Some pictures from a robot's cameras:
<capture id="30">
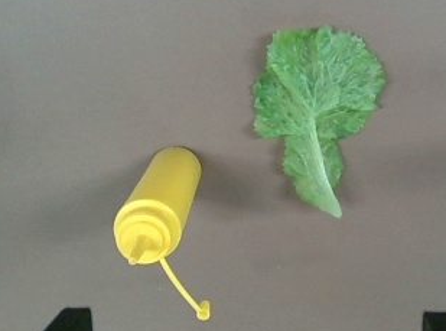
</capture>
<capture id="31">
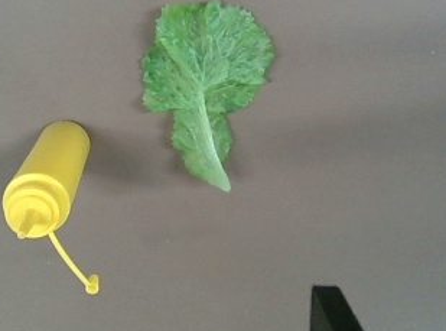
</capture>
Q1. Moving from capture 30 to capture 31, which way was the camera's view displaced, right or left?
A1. Right

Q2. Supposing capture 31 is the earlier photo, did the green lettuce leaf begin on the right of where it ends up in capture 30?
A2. No

